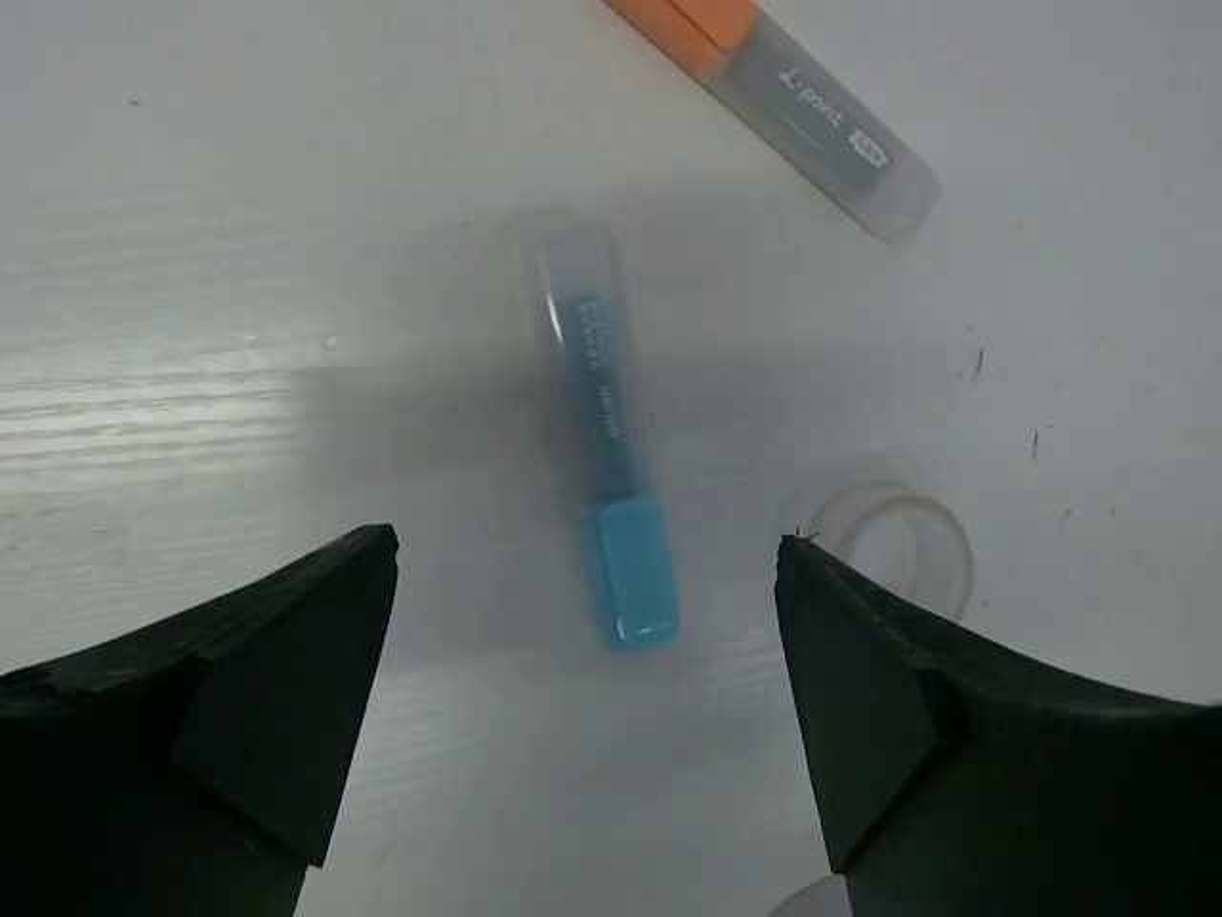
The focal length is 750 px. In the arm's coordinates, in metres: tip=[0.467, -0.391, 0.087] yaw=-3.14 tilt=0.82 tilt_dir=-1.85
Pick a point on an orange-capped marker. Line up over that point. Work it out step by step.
Orange-capped marker: at (728, 42)
Going straight down, the gripper lands at: (528, 504)
Error right in the image ≈ 0.048 m
Error up in the image ≈ 0.120 m
Image right, in the arm's axes = (cos(yaw), sin(yaw)) = (cos(-3.14), sin(-3.14)) = (-1.000, -0.002)
Image up, in the arm's axes = (-sin(yaw), cos(yaw)) = (0.002, -1.000)
Move = error right × image right + error up × image up = 0.048 × (-1.000, -0.002) + 0.120 × (0.002, -1.000) = (-0.048, -0.120) m
Target = tip + move = (0.467, -0.391) + (-0.048, -0.120) = (0.419, -0.511) m
Distance to move = √((-0.048)² + (-0.120)²) = 0.129 m
Lined up before the move (within 0.02 m)? 0.129 ≥ 0.02, so no
